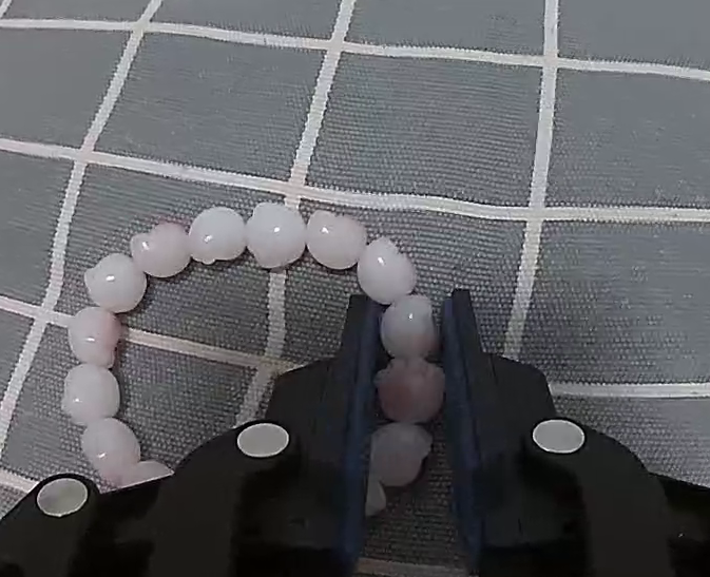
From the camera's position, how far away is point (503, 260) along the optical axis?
123mm

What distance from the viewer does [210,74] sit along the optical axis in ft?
0.466

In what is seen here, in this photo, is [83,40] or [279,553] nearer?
[279,553]

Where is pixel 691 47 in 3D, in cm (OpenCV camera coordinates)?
(8.2, -5.6, 13.5)

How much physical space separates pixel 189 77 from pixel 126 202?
3.4cm

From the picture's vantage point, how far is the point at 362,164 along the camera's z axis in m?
0.132

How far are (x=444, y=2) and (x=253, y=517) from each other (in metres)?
0.124

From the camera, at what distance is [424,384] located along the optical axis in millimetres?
112

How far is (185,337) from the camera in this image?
12.3cm

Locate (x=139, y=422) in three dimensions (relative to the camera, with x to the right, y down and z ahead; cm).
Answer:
(-4.1, 2.7, 11.8)

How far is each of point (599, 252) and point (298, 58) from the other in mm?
80

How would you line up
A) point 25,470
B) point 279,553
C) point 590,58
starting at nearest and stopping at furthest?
point 279,553 < point 25,470 < point 590,58

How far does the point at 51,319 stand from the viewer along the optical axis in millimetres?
125

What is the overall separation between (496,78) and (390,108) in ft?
0.081

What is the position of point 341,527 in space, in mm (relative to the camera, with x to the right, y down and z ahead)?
(-2, 28, 71)

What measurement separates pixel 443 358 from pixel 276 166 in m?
0.052

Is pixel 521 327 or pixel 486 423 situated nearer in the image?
pixel 486 423

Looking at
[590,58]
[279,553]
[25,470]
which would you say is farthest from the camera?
[590,58]

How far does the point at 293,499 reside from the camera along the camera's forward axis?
0.075 meters

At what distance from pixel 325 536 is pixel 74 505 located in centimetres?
3.0

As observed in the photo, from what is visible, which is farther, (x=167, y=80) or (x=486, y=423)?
(x=167, y=80)

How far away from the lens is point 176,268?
0.126m

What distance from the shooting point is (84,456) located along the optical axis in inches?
4.57
